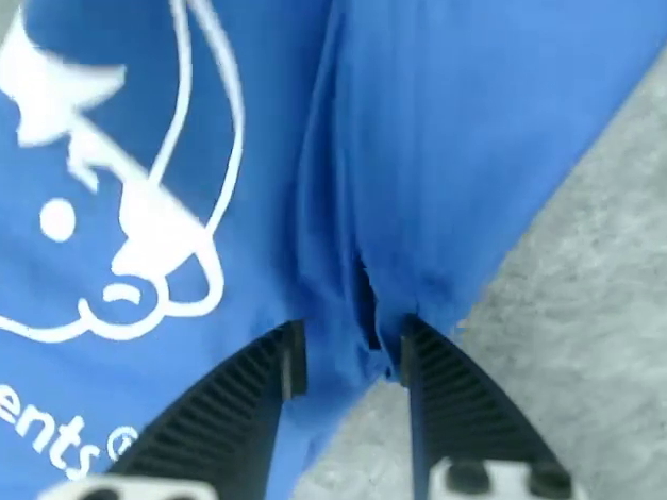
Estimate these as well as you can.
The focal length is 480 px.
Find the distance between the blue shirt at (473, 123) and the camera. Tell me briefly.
I'd estimate 0.124 m.
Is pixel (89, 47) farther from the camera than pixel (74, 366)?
no
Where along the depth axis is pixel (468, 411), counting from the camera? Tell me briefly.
Roughly 0.094 m from the viewpoint.
